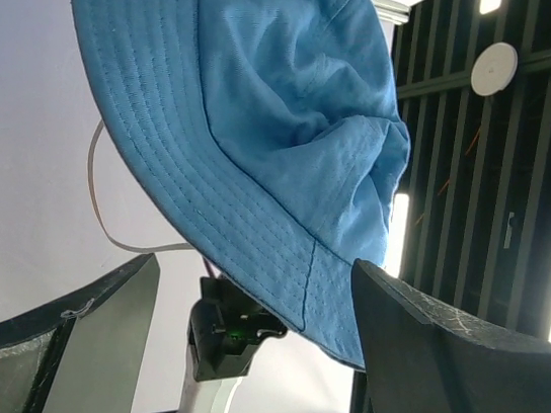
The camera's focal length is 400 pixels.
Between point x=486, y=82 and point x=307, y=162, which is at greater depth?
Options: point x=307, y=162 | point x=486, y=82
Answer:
point x=486, y=82
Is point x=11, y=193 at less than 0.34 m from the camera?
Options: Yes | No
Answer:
No
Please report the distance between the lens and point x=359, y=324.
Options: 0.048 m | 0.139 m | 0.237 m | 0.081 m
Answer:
0.139 m
